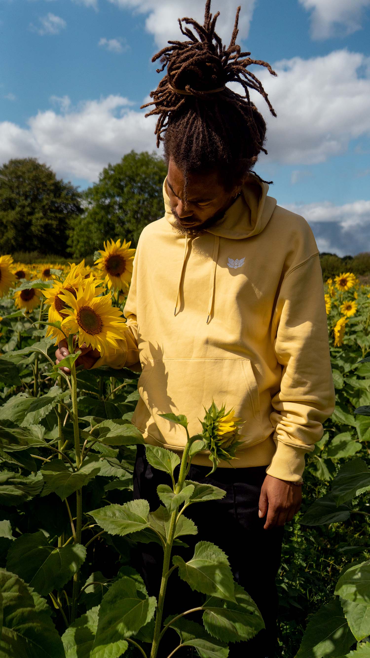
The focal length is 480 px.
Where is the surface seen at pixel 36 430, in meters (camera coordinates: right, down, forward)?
(-0.55, 0.38, 1.80)

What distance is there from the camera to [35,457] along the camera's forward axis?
1785 millimetres

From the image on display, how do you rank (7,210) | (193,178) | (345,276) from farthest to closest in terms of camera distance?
(7,210), (345,276), (193,178)

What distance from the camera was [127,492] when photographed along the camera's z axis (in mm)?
2354

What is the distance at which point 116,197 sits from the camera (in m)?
45.5

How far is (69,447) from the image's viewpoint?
7.22ft

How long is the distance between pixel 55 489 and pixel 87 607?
44 centimetres

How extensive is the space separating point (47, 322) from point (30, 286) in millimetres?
321

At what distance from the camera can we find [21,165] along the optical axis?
5091cm

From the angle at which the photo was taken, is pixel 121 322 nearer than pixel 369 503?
Yes

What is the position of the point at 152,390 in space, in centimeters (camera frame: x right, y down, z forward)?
(-12, 24, 185)

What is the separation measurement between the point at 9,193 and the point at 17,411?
51.5 metres

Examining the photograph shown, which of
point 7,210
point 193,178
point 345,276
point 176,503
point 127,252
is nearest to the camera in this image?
point 176,503

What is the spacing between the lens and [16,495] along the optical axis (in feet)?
5.05

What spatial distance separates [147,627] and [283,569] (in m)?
1.70

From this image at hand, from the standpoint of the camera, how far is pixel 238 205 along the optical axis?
5.90 feet

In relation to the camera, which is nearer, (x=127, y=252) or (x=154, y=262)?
(x=154, y=262)

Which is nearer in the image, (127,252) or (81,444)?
(81,444)

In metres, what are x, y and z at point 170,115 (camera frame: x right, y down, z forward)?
(-0.05, -0.78, 1.77)

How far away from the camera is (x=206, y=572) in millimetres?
1117

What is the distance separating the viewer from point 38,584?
53.2 inches

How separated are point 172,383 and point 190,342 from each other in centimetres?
17

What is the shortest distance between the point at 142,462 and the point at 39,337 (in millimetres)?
1298
